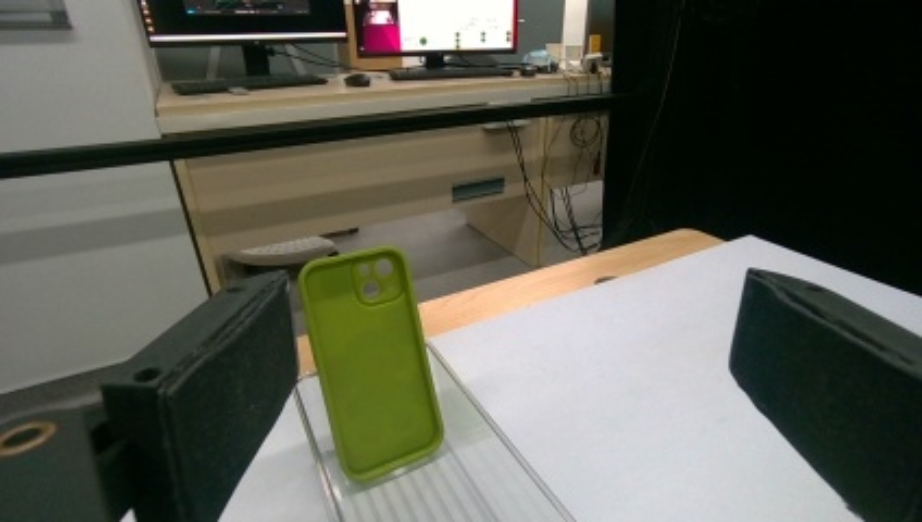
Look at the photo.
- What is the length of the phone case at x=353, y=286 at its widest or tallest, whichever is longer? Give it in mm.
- 154 millimetres.
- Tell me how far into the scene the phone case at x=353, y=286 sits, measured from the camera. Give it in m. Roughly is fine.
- 0.33 metres.
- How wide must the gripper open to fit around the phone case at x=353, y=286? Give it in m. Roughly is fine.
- 0.08 metres.
